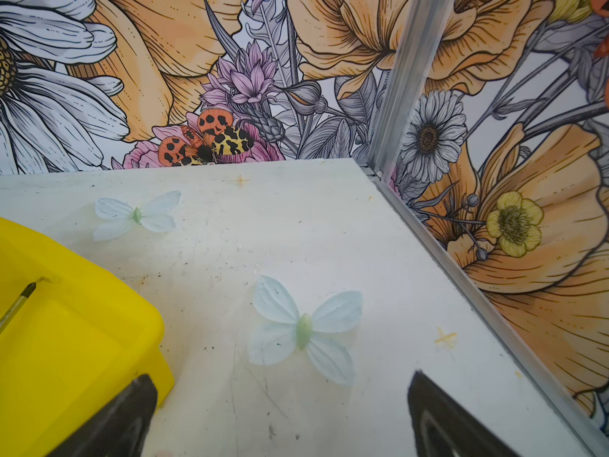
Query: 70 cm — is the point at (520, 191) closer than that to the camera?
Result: Yes.
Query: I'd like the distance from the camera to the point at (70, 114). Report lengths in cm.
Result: 32.9 cm.
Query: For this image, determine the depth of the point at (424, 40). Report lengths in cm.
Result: 37.7 cm.
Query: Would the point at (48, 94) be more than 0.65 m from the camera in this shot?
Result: No.
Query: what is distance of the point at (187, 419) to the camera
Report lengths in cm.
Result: 16.2 cm.
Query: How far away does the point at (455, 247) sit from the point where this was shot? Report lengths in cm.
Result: 37.2 cm.
